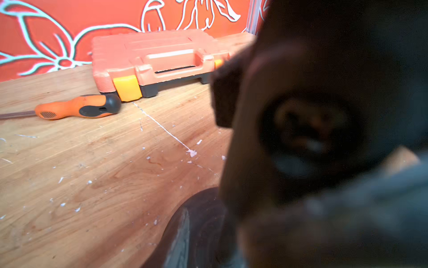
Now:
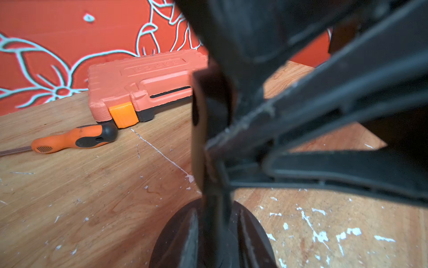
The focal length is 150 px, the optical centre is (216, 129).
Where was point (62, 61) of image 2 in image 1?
[65, 30]
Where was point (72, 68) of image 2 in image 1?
[75, 39]
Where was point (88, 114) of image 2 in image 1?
[90, 86]
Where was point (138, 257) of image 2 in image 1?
[139, 218]
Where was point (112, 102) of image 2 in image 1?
[116, 73]
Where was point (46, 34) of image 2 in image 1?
out of view
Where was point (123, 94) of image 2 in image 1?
[128, 66]
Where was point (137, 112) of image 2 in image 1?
[141, 87]
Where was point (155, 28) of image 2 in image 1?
[161, 4]
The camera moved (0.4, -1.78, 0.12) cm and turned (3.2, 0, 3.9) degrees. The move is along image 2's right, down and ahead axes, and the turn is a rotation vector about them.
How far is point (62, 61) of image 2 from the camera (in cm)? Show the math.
In image 1: (65, 30)
Lens distortion: small, but non-square pixels can throw off triangulation
Depth by eye ≈ 34.7 cm
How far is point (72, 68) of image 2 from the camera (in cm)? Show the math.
In image 1: (75, 39)
Lens distortion: small, but non-square pixels can throw off triangulation
Depth by eye ≈ 36.4 cm
